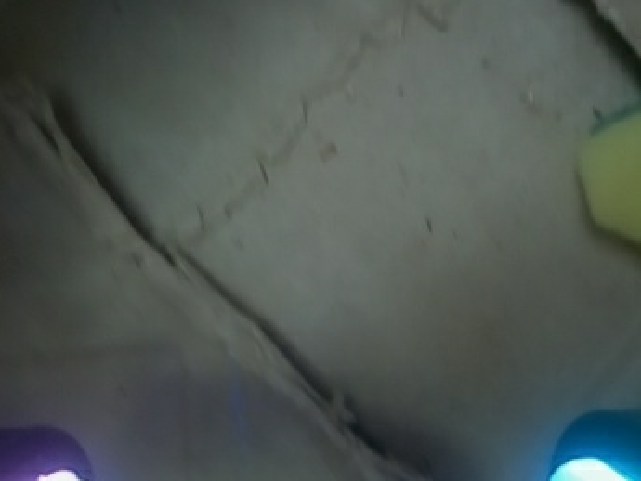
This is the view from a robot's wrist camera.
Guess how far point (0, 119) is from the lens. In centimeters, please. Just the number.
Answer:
11.8
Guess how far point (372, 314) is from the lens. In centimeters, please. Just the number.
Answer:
13.9
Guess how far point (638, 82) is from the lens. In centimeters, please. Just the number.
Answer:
14.1
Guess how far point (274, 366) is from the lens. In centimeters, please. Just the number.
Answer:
13.6
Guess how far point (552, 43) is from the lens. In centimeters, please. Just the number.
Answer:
14.0
